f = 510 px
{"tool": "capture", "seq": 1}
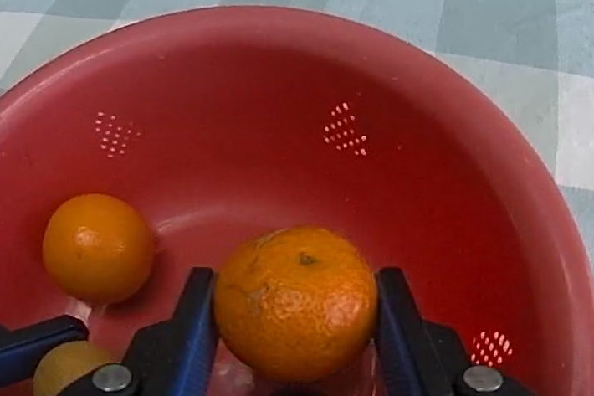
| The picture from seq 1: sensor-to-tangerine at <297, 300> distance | 9.8 centimeters |
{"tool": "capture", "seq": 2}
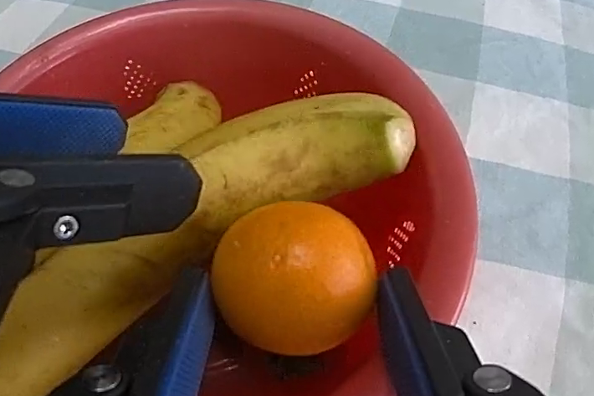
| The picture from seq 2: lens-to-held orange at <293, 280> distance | 10.3 centimeters |
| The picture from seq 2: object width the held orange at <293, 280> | 3.6 centimeters |
